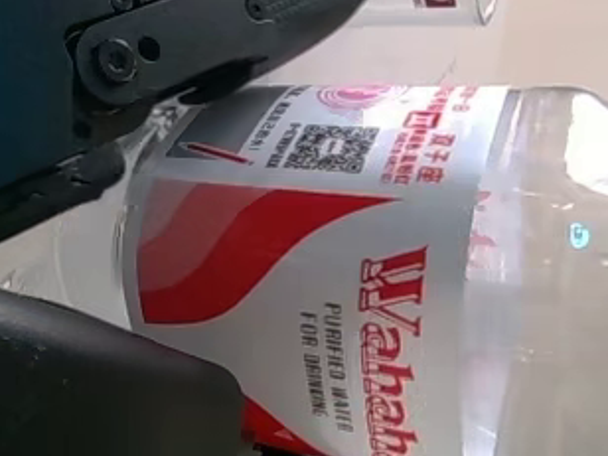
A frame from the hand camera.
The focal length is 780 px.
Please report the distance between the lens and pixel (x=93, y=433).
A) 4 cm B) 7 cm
B) 7 cm

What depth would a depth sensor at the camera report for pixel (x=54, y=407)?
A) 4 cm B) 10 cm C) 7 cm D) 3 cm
C) 7 cm

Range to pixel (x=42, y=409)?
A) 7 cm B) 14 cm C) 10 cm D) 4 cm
A) 7 cm

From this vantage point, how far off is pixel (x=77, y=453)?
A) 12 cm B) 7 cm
B) 7 cm

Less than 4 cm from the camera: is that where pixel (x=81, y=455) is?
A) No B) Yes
A) No

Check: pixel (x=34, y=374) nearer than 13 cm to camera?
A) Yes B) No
A) Yes

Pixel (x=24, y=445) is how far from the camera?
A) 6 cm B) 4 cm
A) 6 cm

